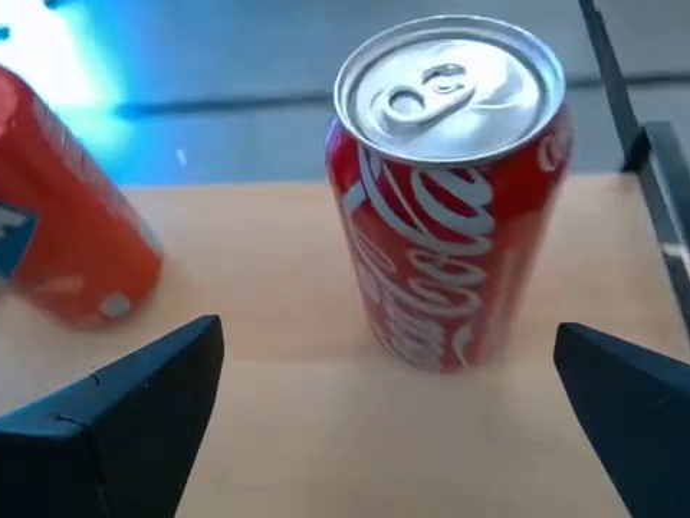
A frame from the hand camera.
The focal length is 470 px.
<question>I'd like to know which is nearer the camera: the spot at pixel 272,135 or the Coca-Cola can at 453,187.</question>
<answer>the Coca-Cola can at 453,187</answer>
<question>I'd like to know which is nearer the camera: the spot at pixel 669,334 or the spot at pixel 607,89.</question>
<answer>the spot at pixel 669,334</answer>
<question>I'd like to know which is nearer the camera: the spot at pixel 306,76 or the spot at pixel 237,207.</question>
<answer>the spot at pixel 237,207</answer>
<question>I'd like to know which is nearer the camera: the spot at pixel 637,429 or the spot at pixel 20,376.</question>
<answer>the spot at pixel 637,429</answer>
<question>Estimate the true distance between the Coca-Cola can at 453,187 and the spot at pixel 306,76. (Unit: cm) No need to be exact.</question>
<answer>157cm</answer>
